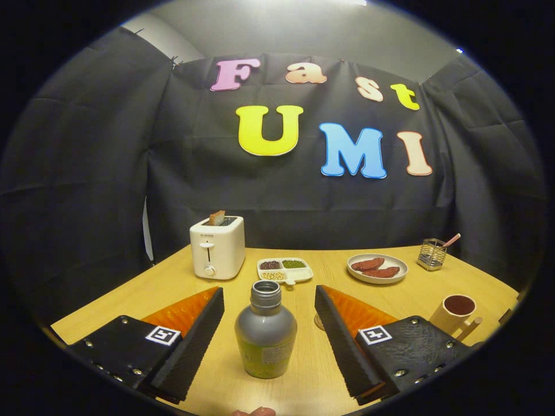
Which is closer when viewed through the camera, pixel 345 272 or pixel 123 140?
pixel 345 272

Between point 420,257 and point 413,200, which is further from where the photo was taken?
point 413,200

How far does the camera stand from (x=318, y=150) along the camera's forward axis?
784 millimetres

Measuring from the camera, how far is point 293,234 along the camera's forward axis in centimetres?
79.4

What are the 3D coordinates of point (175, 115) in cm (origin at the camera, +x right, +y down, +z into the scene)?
(-51.0, -54.9, 74.9)

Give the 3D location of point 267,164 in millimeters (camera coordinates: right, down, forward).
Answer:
(-42, -212, 781)

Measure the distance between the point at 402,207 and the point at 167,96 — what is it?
141.6cm

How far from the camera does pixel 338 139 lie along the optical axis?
78.9 cm

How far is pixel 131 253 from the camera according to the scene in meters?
0.665

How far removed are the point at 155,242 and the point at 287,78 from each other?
1.195 metres

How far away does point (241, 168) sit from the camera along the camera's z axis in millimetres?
780

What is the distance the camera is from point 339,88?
77.0 cm

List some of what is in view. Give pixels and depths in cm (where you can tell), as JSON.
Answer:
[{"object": "white toaster", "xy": [217, 247], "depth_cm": 41.6}, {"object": "wooden table", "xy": [313, 376]}, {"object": "beige cup", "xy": [454, 312]}, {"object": "wire holder", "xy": [432, 254]}, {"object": "grey bottle", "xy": [266, 334], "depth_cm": 12.1}, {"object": "plate", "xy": [377, 268], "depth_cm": 46.8}]

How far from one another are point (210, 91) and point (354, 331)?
1.099 meters

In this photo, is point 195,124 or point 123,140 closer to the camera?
point 123,140

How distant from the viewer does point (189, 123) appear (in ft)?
2.483

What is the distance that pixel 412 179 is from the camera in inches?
31.39

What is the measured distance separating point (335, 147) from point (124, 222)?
40.28 inches
